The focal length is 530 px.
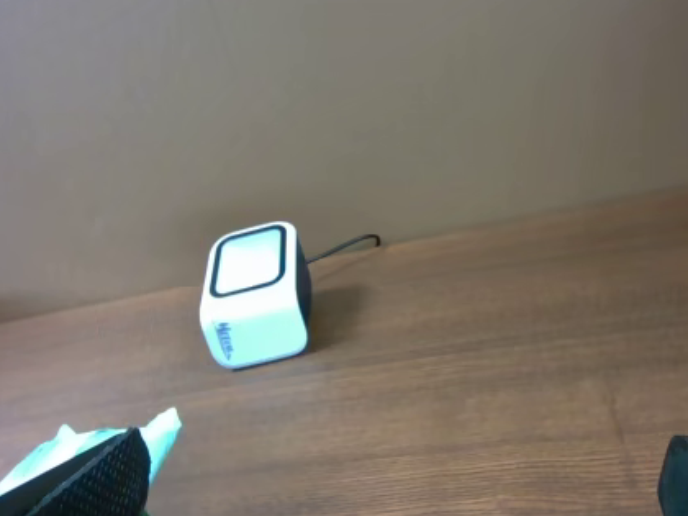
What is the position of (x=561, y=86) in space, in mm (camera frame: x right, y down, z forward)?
(223, -177, 524)

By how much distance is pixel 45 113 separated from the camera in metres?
0.642

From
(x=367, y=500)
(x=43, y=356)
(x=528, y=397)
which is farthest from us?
(x=43, y=356)

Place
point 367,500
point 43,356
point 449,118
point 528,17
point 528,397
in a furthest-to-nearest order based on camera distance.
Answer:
1. point 43,356
2. point 449,118
3. point 528,17
4. point 528,397
5. point 367,500

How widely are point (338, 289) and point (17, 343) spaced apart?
1.393 feet

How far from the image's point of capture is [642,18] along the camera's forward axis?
18.99 inches

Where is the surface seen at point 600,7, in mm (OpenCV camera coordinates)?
(247, -241, 485)

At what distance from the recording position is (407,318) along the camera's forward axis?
0.477m

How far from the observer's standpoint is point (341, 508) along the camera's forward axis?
0.315 metres

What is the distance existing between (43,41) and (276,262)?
0.365m

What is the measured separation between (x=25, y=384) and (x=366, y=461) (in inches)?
16.80

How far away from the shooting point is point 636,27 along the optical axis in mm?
486

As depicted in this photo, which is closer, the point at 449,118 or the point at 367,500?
the point at 367,500

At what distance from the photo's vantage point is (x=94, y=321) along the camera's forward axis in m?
0.690

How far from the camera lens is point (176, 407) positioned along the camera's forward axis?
0.465 metres

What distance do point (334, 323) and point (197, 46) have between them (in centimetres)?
32.3

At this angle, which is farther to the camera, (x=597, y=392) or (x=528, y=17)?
(x=528, y=17)

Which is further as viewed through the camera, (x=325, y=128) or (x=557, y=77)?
(x=325, y=128)

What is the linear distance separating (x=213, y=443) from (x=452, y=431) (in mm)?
182

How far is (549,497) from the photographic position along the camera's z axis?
0.902 feet

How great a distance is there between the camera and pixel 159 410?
1.544ft

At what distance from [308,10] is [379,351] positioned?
343 millimetres

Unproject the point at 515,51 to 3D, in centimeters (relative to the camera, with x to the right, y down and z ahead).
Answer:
(17.3, -20.7, 51.8)
